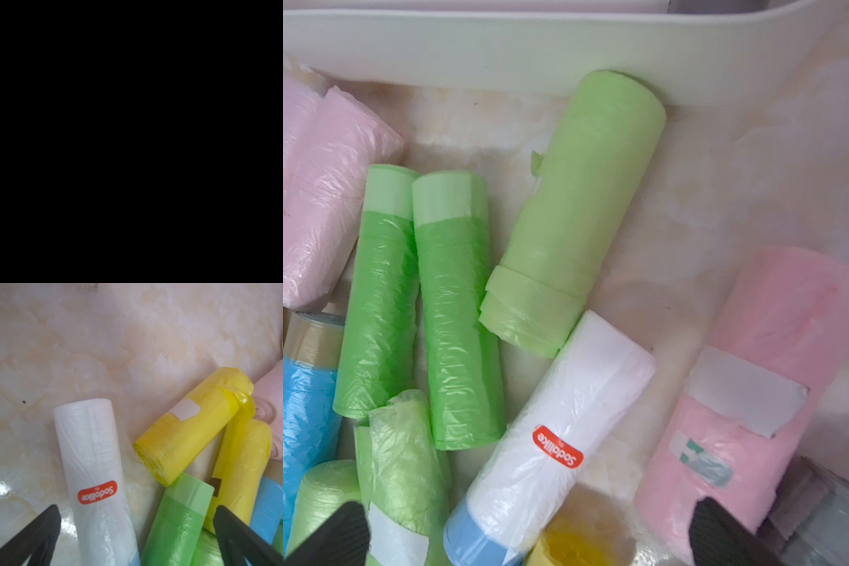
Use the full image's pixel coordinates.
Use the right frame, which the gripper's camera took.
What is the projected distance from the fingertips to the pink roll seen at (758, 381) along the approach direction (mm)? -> 61
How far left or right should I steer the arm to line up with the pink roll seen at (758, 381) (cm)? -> 9.6 right
